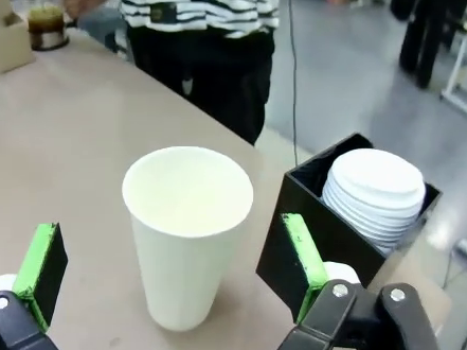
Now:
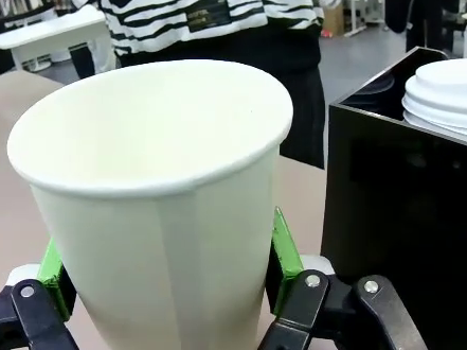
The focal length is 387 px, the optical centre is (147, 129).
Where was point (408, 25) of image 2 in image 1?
[411, 17]
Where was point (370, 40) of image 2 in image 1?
[373, 16]
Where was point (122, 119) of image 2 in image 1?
[189, 169]
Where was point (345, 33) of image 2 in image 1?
[351, 2]
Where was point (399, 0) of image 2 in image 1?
out of view
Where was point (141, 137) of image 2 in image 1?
[196, 177]
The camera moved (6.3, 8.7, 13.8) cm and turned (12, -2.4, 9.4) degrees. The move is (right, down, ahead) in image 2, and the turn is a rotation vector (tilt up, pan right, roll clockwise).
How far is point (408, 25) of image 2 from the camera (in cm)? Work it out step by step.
In image 1: (411, 17)
Lens distortion: too large to triangulate
Depth by eye ≈ 237.8 cm
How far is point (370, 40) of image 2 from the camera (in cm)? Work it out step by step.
In image 1: (373, 16)
Lens distortion: too large to triangulate
Depth by eye ≈ 367.4 cm
